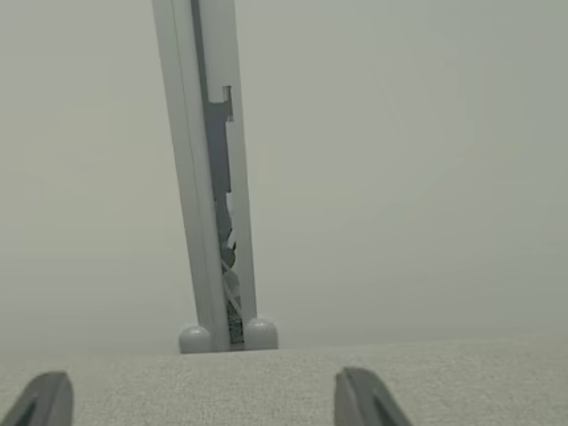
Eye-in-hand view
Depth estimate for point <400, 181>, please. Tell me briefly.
Point <400, 181> sits 0.712 meters from the camera.

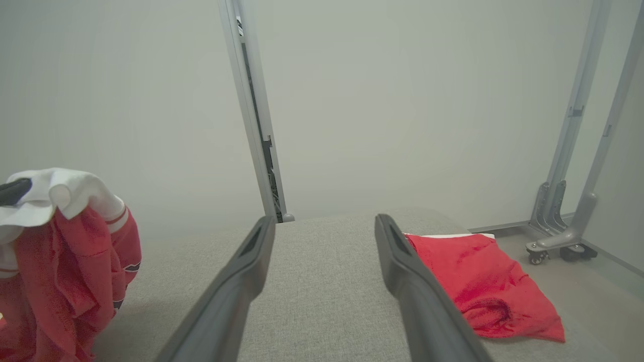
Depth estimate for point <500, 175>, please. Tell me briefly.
Point <500, 175> sits 0.851 meters from the camera.

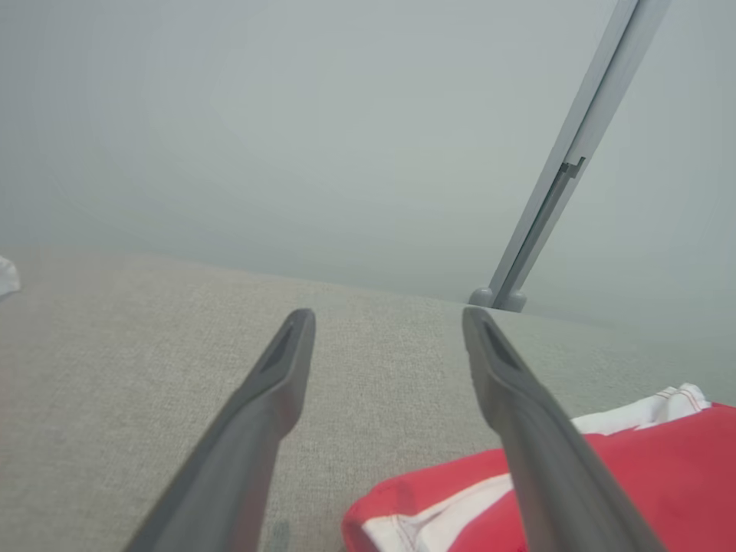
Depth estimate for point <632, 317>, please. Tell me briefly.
Point <632, 317> sits 0.761 meters from the camera.

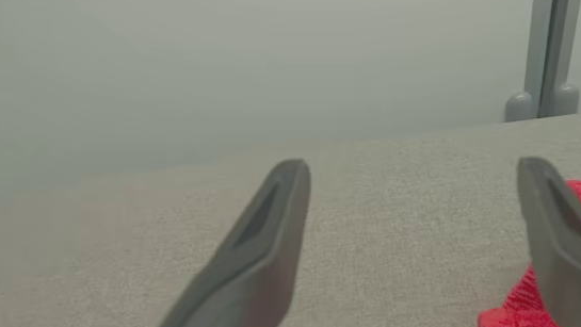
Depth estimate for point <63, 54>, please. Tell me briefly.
Point <63, 54> sits 0.662 meters from the camera.

